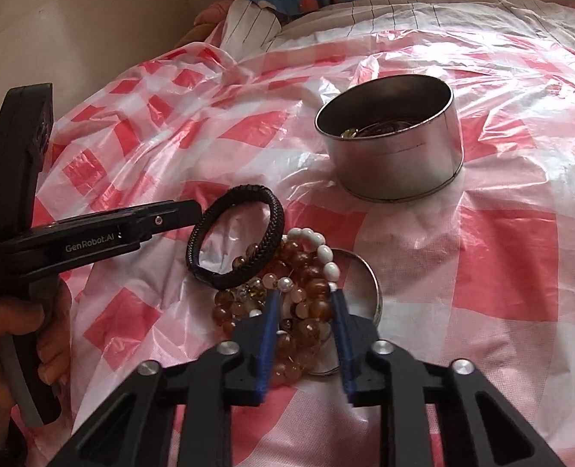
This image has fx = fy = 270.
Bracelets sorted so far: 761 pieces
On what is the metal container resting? On the patterned covering
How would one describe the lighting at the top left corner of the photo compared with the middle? Darker and more shadowed
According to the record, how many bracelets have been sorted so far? 761 pieces
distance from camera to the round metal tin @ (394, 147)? 12.6 cm.
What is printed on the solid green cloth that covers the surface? The cloth is not solid green; it has a red and white checked pattern.
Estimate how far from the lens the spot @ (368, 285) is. 12.1 cm.
